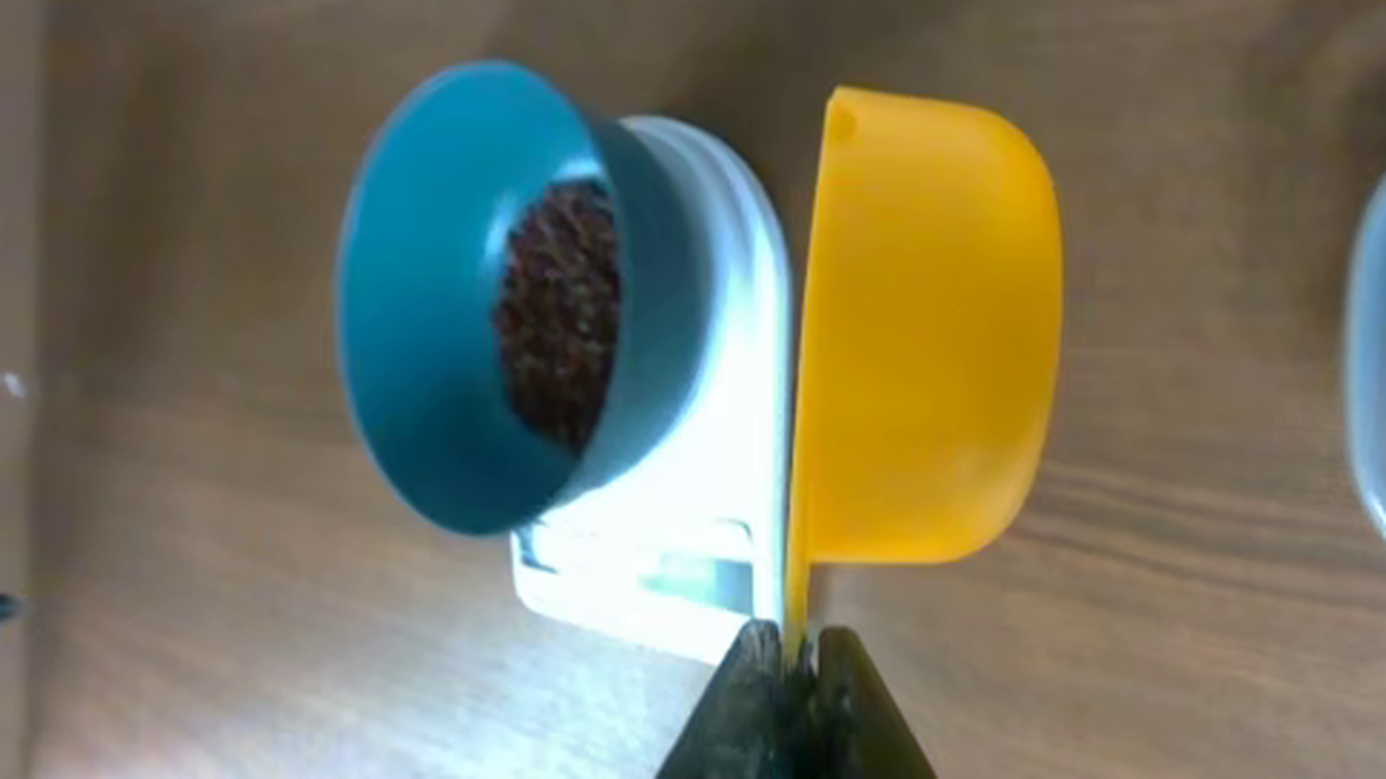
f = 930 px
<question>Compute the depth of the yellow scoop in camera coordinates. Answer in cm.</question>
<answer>~9.7 cm</answer>
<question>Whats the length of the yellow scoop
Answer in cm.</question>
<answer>~5.3 cm</answer>
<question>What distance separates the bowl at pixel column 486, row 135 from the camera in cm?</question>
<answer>~36.6 cm</answer>
